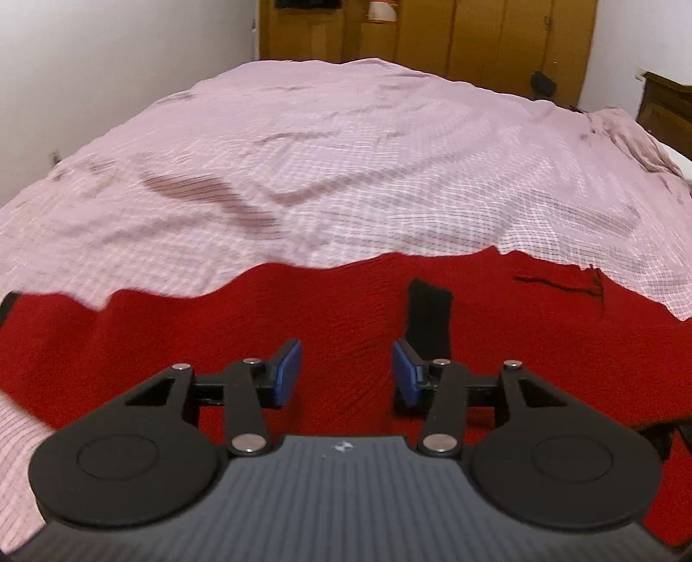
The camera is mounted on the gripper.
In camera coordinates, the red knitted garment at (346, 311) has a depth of 9.5 inches.
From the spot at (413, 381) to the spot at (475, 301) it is 6.9 inches.
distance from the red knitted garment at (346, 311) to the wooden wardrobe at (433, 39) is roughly 104.4 inches
